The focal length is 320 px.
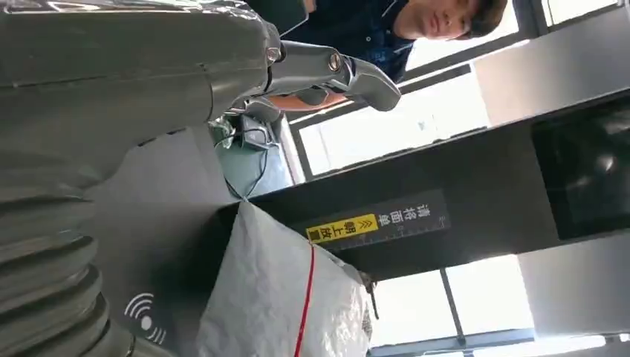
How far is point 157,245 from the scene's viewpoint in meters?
0.341

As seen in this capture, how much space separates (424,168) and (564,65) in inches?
88.18

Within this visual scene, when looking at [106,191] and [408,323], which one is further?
[408,323]

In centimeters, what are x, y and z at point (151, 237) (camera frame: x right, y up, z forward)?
(-18.0, -6.1, 33.8)

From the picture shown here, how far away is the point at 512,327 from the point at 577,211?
3.011m

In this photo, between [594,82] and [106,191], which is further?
[594,82]

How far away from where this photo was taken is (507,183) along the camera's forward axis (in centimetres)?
37.5

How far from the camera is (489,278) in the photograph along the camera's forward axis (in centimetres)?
272.0

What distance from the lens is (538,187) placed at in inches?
14.42

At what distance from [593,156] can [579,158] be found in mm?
13

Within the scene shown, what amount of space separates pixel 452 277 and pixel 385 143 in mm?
1333

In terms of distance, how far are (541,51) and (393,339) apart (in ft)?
8.864

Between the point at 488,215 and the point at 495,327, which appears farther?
the point at 495,327

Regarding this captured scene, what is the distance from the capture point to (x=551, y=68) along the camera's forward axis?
2.009 meters

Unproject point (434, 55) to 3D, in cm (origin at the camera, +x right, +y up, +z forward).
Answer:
(93.1, 101.5, 257.6)

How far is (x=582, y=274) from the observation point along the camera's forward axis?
86.32 inches

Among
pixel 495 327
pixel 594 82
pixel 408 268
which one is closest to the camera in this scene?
pixel 408 268

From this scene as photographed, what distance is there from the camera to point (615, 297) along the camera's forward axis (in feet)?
7.075

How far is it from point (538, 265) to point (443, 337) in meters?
1.155

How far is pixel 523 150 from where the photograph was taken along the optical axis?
36.7cm

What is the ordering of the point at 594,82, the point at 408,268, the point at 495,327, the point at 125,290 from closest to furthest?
1. the point at 125,290
2. the point at 408,268
3. the point at 594,82
4. the point at 495,327

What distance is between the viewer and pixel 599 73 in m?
1.929

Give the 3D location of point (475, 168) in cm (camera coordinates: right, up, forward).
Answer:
(18.6, 1.4, 38.2)
